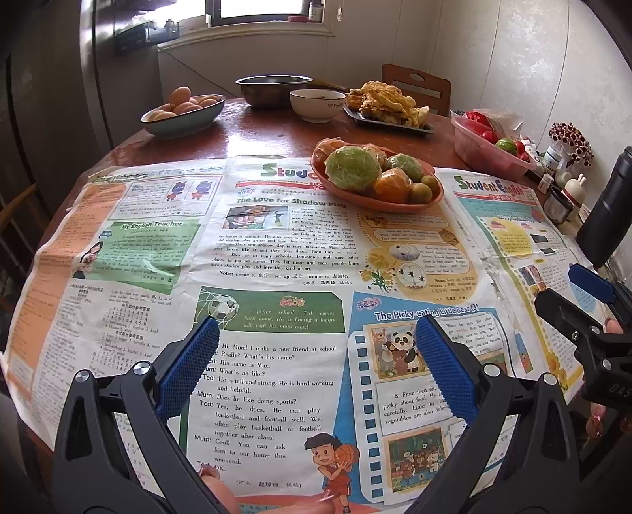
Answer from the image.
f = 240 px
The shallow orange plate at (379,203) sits 22.1 centimeters from the camera.
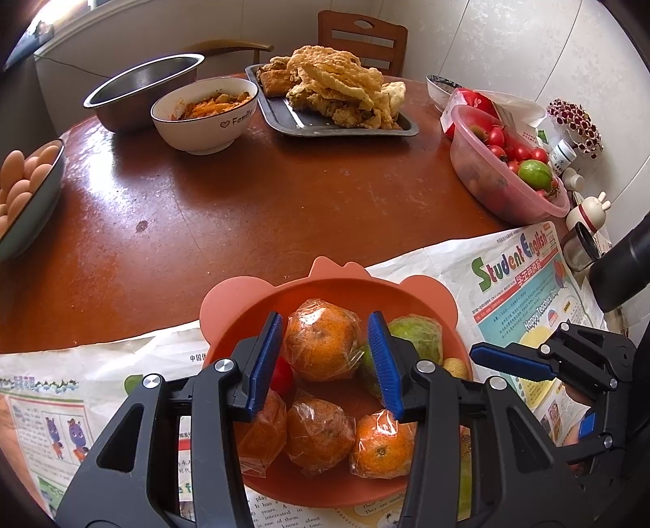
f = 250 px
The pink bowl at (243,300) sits 13.1 centimeters from the camera.
